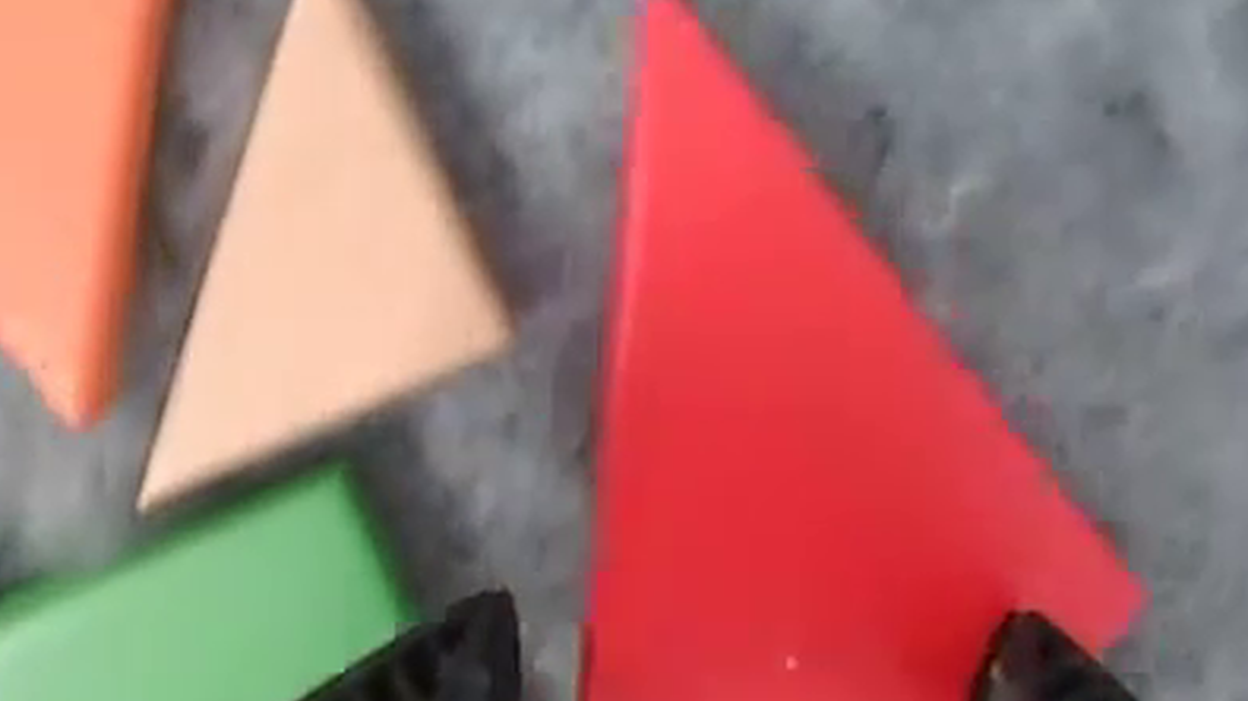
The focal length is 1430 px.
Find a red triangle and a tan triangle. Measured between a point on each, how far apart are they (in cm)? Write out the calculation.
Red triangle: pixel (826, 516), depth ≈ 11.6 cm
Tan triangle: pixel (349, 295), depth ≈ 11.4 cm
Gap across the image ≈ 4.2 cm
Depth gap = 11.6 - 11.4 = 0.2 cm
Total distance = √(gap across the image² + depth gap²) = √(4.2² + 0.2²) = 4.2 cm
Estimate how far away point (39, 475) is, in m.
0.12
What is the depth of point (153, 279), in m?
0.12
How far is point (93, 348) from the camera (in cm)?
11.2
